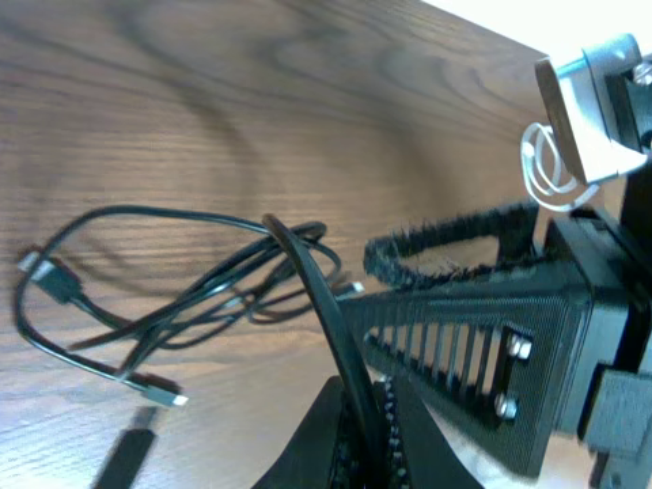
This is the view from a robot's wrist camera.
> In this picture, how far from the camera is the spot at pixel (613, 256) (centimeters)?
Around 12.3 centimeters.
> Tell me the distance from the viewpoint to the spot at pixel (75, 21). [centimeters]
Somewhere near 29.5 centimeters.
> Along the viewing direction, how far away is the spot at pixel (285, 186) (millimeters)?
I'd say 377 millimeters.
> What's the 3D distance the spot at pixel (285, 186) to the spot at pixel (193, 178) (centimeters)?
~7.7 centimeters
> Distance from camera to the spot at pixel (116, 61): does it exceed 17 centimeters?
Yep.
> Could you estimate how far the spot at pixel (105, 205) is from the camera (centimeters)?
29.7 centimeters or so.
